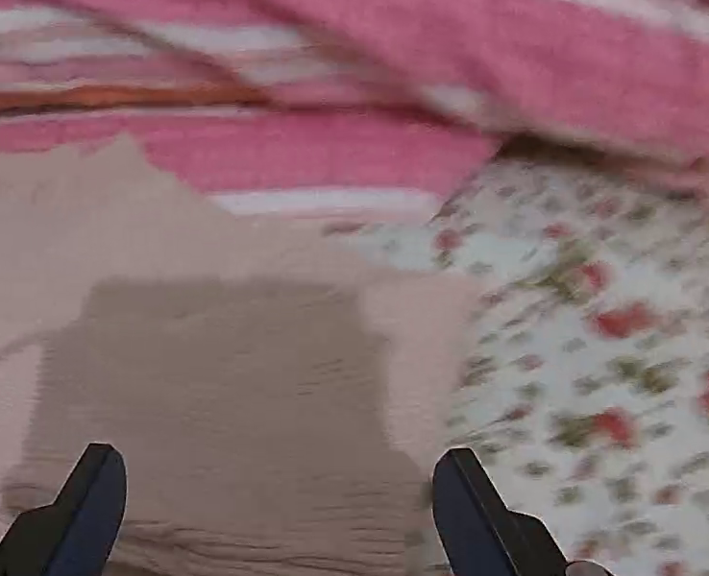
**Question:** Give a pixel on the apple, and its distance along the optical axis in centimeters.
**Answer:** I don't see the apple anywhere in the frame.

**Question:** Are the camera and the point at (417,270) separated by more than 20 centimeters? Return a boolean.
**Answer:** True

**Question:** Is the gap between the camera and the striped blanket near (266,36) smaller than 51 centimeters? Return a boolean.
**Answer:** True

**Question:** Point to the floral sheet.
**Answer:** (697,420)

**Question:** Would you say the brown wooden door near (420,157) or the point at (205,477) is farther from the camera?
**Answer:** No brown wooden door in view, so I can't say.

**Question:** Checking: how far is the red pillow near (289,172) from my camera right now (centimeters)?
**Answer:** I can't tell, because I don't see any red pillow.

**Question:** What is the true 3D distance from the point at (429,167) to the point at (371,217) (centimeters)?
**Answer:** 5.1 centimeters

